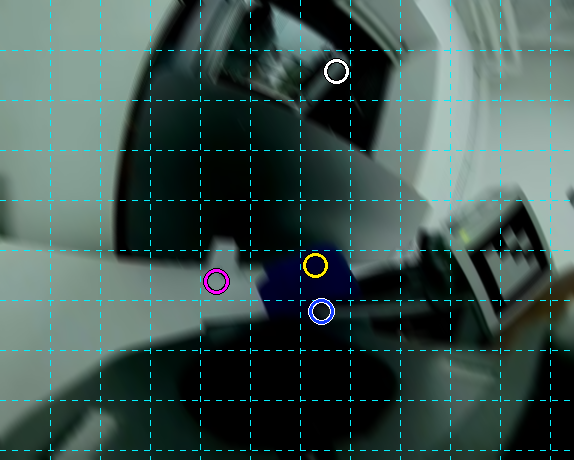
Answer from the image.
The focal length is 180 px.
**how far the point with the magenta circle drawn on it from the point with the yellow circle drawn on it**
Just about 0.168 m.

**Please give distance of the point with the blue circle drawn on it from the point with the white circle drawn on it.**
Around 1.336 m.

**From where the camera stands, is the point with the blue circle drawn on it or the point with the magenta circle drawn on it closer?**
It's the point with the blue circle drawn on it.

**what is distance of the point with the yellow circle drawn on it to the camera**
Maybe 0.153 m.

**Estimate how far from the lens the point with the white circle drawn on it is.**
It's roughly 0.877 m from the lens.

